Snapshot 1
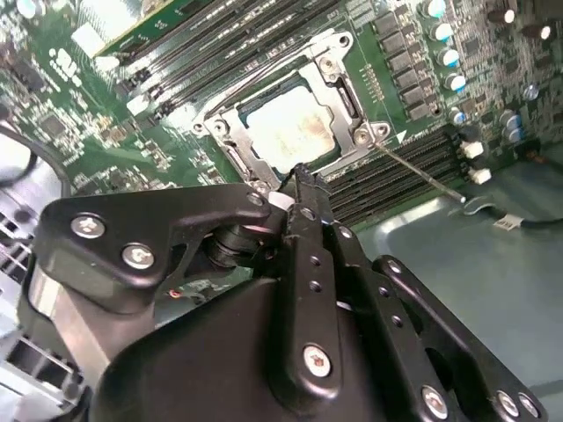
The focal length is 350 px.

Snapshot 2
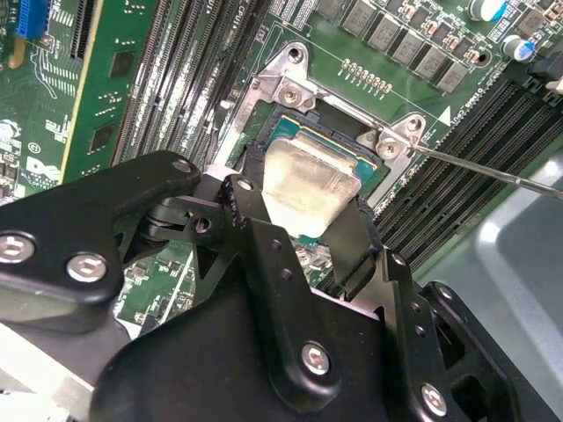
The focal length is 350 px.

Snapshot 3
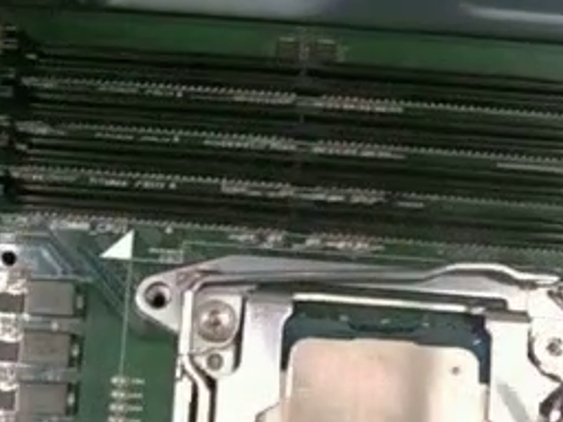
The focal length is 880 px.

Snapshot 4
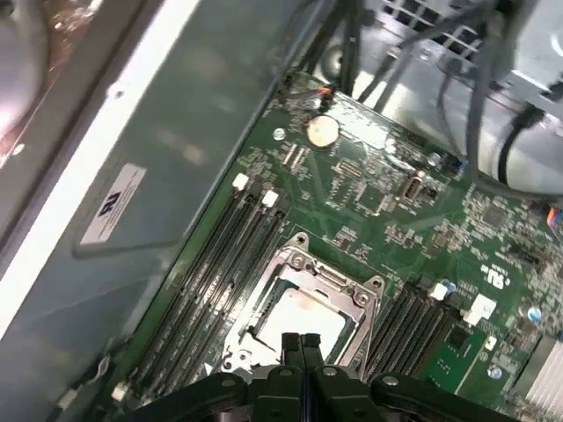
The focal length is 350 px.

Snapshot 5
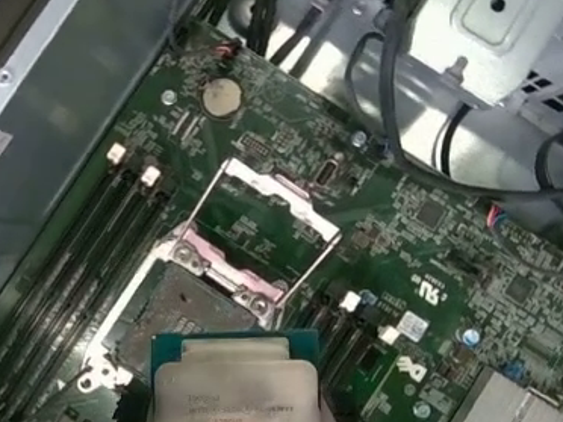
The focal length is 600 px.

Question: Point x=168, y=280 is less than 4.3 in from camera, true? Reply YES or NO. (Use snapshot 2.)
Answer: NO

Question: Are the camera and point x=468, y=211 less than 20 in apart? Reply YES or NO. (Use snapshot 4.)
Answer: YES

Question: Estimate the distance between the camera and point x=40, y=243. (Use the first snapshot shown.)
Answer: It's 2.6 in away.

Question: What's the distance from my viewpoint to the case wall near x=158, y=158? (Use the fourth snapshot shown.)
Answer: 5.0 in or so.

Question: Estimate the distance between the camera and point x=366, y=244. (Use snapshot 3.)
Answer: Somewhere near 7.4 in.

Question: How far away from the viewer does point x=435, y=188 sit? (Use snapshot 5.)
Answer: 12.7 in or so.

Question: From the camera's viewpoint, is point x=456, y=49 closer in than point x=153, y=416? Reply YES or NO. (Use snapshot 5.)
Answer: NO

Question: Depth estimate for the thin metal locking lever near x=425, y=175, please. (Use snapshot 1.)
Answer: The camera is 8.8 in from the thin metal locking lever near x=425, y=175.

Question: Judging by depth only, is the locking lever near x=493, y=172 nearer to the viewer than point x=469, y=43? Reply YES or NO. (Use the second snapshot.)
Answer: NO

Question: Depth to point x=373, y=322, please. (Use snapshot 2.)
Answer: About 3.5 in.

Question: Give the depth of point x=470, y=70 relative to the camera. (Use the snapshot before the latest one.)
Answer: About 9.3 in.

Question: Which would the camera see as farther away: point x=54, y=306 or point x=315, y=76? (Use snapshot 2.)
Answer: That's point x=315, y=76.

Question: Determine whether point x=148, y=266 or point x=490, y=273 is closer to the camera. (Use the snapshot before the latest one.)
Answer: It's point x=148, y=266.

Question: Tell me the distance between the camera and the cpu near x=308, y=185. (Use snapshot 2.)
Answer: 5.8 in, roughly.

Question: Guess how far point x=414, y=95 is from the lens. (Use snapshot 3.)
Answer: Somewhere near 7.7 in.

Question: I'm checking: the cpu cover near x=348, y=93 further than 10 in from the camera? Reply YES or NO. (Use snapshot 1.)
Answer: NO

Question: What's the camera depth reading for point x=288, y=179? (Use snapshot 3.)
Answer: I'd estimate 7.4 in.

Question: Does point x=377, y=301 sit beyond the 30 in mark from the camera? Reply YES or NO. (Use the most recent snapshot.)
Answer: NO

